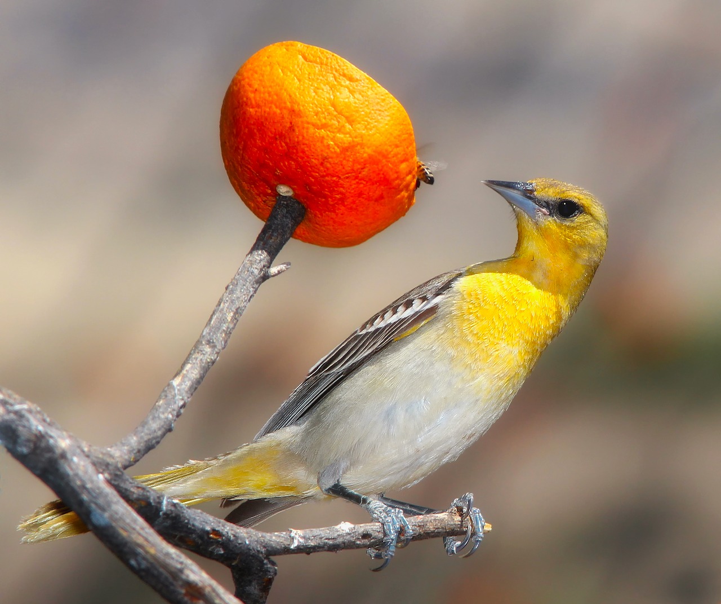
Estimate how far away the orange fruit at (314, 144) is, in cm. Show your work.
Edge pixels: (232, 79), (404, 215)
Physical size ≈ 5.3 cm
Apparent size = √((404 - 232)² + (215 - 79)²) = 219 px
Focal length ≈ 16220 px
Distance = focal length · physical size / apparent size = 16220 · 5.3 / 219 = 392.5 cm
